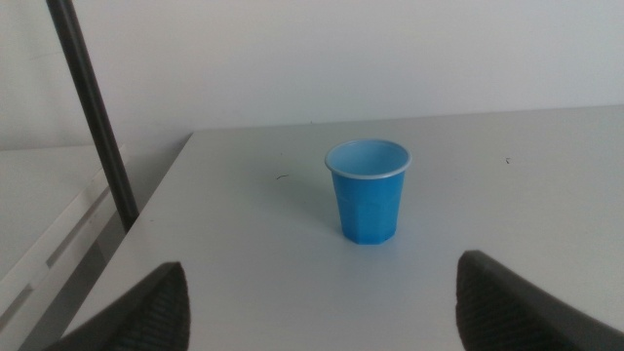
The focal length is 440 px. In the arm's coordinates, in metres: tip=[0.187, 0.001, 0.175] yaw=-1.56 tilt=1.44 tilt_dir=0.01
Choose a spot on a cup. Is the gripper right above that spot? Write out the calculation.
Cup: at (368, 190)
Where the gripper would land: below the picture
Gap right in the picture ~ 0.039 m
Gap up in the picture ~ 0.214 m
Picture right, in the arm's axes = (cos(yaw), sin(yaw)) = (cos(-1.56), sin(-1.56)) = (0.011, -1.000)
Picture up, in the arm's axes = (-sin(yaw), cos(yaw)) = (1.000, 0.011)
Move = gap right * picture right + gap up * picture up = 0.039 * (0.011, -1.000) + 0.214 * (1.000, 0.011) = (0.214, -0.037) m
Target = tip + move = (0.187, 0.001) + (0.214, -0.037) = (0.401, -0.036) m
Length of the move = sqrt(0.214**2 + (-0.037)**2) = 0.217 m
Lined up (within 0.02 m)? 0.217 >= 0.02, so no
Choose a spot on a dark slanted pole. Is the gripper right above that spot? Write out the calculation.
Dark slanted pole: at (95, 111)
Where the gripper would land: below the picture
Gap right in the picture ~ -0.226 m
Gap up in the picture ~ 0.342 m
Picture right, in the arm's axes = (cos(yaw), sin(yaw)) = (cos(-1.56), sin(-1.56)) = (0.011, -1.000)
Picture up, in the arm's axes = (-sin(yaw), cos(yaw)) = (1.000, 0.011)
Move = gap right * picture right + gap up * picture up = -0.226 * (0.011, -1.000) + 0.342 * (1.000, 0.011) = (0.340, 0.230) m
Target = tip + move = (0.187, 0.001) + (0.340, 0.230) = (0.527, 0.231) m
Length of the move = sqrt(0.340**2 + 0.230**2) = 0.410 m
Lined up (within 0.02 m)? 0.410 >= 0.02, so no
